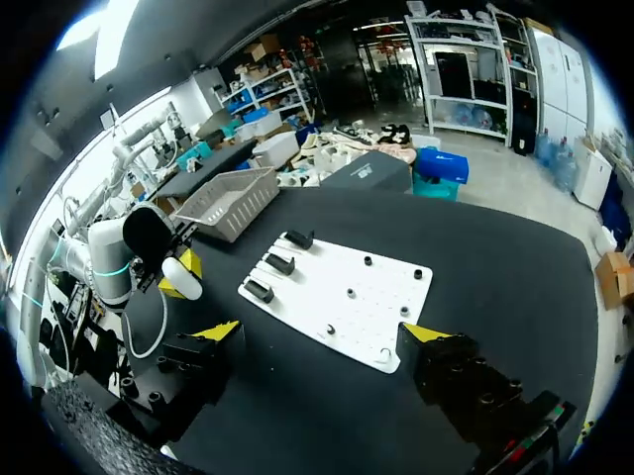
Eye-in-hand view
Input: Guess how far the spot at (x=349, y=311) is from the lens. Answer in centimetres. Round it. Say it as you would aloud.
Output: twenty-eight centimetres
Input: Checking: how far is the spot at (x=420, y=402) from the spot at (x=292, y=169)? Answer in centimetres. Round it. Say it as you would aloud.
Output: one hundred thirty centimetres
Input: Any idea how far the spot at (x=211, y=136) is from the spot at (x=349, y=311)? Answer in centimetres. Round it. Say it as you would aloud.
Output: four hundred sixteen centimetres
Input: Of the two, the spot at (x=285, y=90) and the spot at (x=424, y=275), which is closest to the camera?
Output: the spot at (x=424, y=275)
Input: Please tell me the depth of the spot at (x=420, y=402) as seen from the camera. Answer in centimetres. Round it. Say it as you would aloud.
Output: seventeen centimetres
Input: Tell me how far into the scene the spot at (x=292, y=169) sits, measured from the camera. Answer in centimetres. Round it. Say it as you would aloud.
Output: one hundred twenty-five centimetres
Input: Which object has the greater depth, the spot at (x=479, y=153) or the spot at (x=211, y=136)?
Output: the spot at (x=211, y=136)
